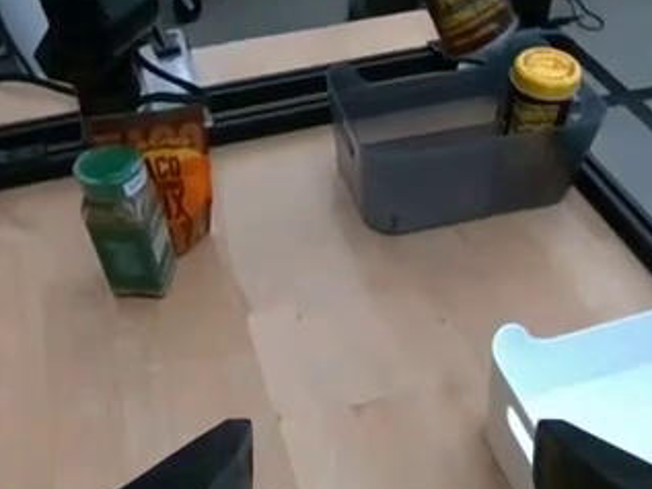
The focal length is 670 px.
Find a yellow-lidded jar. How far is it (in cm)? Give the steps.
Location: (548, 70)
Edge pixels: (533, 131), (553, 47)
Apparent size = √((553 - 533)² + (131 - 47)²) = 86 px
Actual size ≈ 6.2 cm
Distance = focal length · actual size / apparent size = 670 · 6.2 / 86 = 48.3 cm
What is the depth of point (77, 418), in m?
0.43
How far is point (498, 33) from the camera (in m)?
0.43
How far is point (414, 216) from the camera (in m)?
0.52
